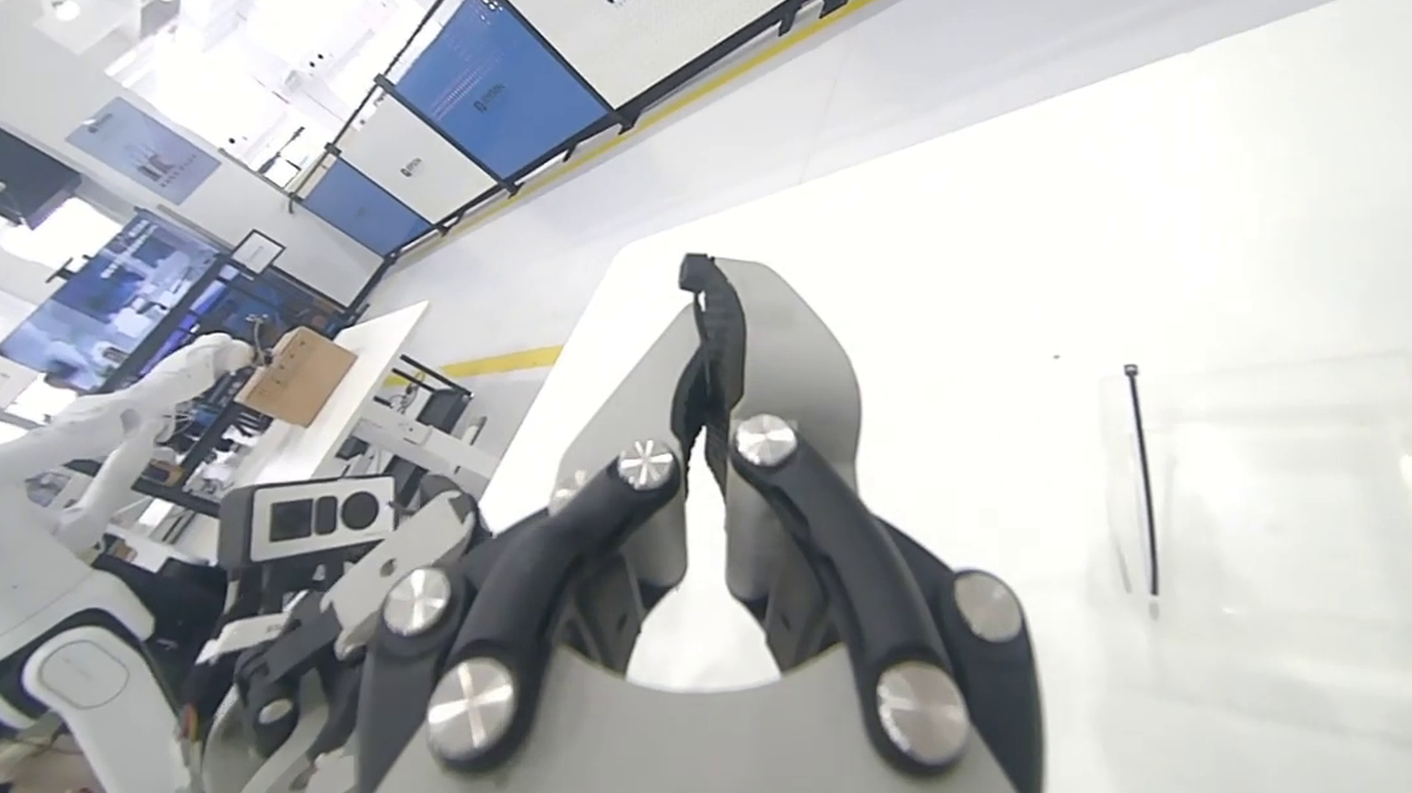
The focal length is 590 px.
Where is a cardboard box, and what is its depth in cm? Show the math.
Pixel: (304, 372)
Endpoints: (270, 414), (324, 339)
Apparent span = √((324 − 270)² + (414 − 339)²) = 92 px
Actual span ≈ 23.6 cm
Distance from the camera = focal length × actual span / apparent span = 590 × 23.6 / 92 = 151.3 cm
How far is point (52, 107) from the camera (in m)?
3.908
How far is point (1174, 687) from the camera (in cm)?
21.3
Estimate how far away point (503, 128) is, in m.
3.605
